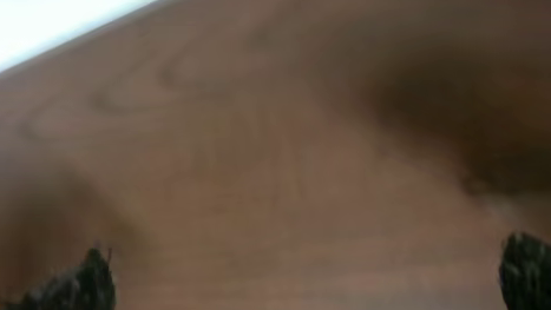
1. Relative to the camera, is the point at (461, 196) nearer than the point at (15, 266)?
Yep
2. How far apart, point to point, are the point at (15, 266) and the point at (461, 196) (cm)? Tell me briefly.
Around 43.4 cm.
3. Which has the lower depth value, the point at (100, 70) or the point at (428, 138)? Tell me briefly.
The point at (428, 138), I think.
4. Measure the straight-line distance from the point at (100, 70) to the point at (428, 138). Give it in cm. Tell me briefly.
Somewhere around 37.0 cm.
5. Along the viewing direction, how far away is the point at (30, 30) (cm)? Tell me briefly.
It's 44.2 cm away.
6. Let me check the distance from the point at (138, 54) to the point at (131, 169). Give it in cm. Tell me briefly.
About 13.4 cm.
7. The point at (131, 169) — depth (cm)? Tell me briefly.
About 38.7 cm from the camera.
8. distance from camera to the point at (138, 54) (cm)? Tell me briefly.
The camera is 43.1 cm from the point at (138, 54).
